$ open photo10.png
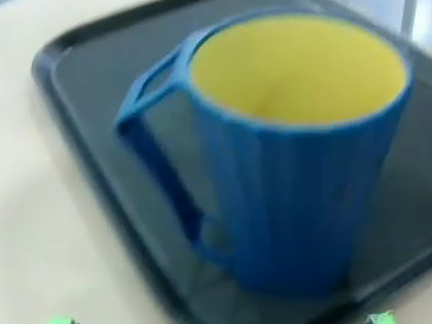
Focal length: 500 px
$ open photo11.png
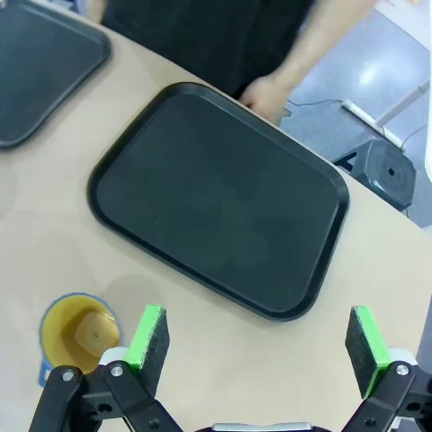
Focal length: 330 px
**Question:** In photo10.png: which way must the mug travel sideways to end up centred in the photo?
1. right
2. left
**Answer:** 2

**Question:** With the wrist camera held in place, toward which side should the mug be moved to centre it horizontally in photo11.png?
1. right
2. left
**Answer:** 1

